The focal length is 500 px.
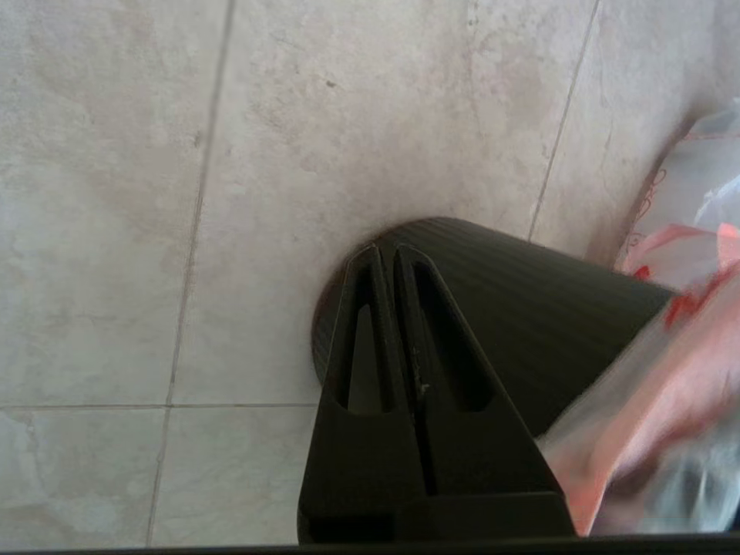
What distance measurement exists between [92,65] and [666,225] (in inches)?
18.79

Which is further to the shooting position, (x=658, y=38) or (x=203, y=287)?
(x=658, y=38)

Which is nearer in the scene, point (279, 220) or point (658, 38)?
point (279, 220)

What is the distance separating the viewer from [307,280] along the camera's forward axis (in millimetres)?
391

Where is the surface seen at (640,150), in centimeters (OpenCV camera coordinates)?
(26.4, -12.5, 50.9)

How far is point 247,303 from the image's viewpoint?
0.374 meters

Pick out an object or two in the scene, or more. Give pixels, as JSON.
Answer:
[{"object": "bin", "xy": [532, 308]}]

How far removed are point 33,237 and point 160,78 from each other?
127mm

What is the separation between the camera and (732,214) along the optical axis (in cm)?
45.4

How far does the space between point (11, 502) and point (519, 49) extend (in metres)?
0.512

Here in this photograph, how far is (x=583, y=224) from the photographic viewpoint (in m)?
0.500

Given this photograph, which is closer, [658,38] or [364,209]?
[364,209]

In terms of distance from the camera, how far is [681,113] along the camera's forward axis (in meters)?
0.523

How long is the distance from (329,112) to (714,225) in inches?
13.63

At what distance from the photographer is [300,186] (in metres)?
0.368

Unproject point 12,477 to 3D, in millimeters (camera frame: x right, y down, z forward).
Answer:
(-246, 138, 332)

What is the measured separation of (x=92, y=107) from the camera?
0.980 feet

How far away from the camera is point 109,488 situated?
363 millimetres
